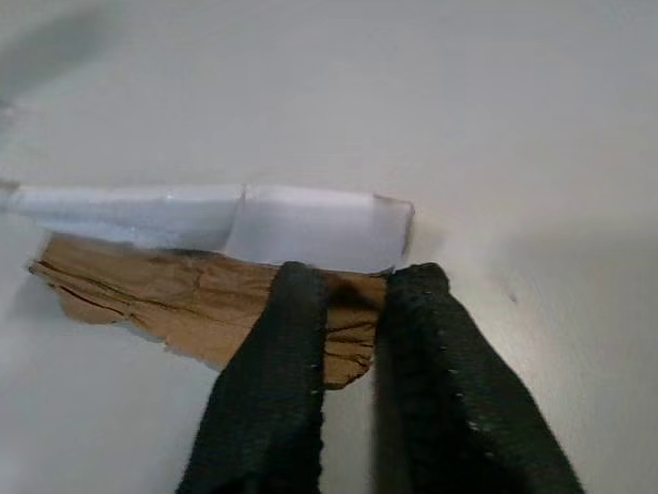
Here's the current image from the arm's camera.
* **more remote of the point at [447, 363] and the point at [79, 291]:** The point at [79, 291]
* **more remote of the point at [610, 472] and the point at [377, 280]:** The point at [377, 280]
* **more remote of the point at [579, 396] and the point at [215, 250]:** The point at [215, 250]
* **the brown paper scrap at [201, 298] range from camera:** 4.6 inches
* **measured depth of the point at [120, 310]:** 4.6 inches
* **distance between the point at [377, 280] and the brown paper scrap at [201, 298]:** 1.9 inches
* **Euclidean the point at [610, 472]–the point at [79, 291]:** 5.1 inches
